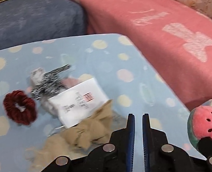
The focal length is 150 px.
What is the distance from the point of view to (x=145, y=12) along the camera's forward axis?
0.64 meters

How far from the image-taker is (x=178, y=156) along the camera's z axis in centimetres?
6.7

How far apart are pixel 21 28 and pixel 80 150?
51.9 centimetres

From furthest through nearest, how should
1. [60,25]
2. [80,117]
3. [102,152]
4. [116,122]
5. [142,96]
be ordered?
[60,25] → [142,96] → [116,122] → [80,117] → [102,152]

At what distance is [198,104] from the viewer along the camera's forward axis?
0.50 meters

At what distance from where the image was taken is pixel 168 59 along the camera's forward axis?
1.654ft

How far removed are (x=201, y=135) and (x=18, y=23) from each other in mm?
690

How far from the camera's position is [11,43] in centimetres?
49.3

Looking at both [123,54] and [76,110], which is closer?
[76,110]

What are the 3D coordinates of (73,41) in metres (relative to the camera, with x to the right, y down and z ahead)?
(-0.107, -0.140, 0.476)

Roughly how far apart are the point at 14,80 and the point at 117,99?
26.8 cm

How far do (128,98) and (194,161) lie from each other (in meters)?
0.30

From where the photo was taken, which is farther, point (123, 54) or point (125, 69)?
point (123, 54)

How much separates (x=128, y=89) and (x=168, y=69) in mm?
227

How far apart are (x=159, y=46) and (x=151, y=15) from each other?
0.701ft

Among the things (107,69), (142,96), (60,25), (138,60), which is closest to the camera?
(142,96)

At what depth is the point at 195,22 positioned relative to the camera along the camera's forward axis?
2.278ft

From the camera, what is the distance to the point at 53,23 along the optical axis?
61.7cm

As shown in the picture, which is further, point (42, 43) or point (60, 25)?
point (60, 25)

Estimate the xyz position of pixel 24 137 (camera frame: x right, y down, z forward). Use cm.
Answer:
(-16.7, 10.3, 26.6)

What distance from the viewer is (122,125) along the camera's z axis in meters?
0.31

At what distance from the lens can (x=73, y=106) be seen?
28.0 centimetres

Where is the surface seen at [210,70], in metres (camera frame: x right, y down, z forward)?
(0.352, -0.051, 0.435)
